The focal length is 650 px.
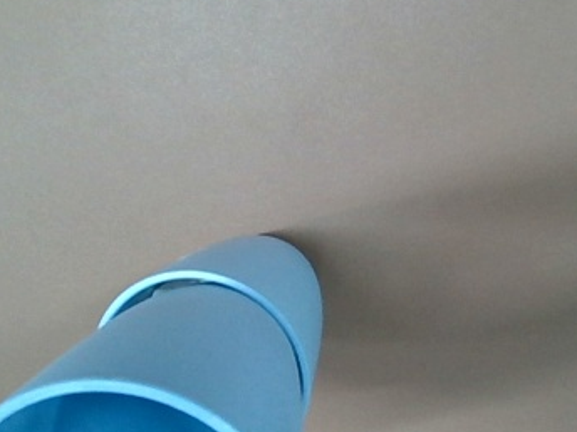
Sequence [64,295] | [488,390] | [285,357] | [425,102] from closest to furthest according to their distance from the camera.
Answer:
[285,357]
[425,102]
[488,390]
[64,295]

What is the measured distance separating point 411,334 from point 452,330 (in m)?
0.020

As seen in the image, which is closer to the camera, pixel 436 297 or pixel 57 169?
pixel 436 297

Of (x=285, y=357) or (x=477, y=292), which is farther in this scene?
(x=477, y=292)

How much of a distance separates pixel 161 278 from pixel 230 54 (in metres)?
0.125

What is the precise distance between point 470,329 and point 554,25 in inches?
5.69

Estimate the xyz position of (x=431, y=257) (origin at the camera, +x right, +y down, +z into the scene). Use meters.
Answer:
(0.069, 0.020, 0.310)

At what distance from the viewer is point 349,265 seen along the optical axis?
0.319m

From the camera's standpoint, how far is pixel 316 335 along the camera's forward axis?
0.843ft

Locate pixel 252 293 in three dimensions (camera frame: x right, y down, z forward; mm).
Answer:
(-11, 25, 204)

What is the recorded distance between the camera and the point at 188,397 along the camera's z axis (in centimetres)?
12.7

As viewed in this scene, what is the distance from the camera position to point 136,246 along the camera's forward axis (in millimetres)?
339

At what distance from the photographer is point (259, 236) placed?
32.1 cm

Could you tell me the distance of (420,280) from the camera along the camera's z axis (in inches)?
12.34

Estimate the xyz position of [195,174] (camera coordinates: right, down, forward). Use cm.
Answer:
(-4.5, -1.9, 32.4)

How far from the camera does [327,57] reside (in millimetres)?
300

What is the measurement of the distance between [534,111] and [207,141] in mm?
152

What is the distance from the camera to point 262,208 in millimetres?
321

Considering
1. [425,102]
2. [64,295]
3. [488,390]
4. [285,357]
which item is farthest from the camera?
[64,295]

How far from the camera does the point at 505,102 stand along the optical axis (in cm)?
28.9

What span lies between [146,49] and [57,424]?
191 mm

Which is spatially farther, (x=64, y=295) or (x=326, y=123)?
(x=64, y=295)

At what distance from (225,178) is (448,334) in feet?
0.441
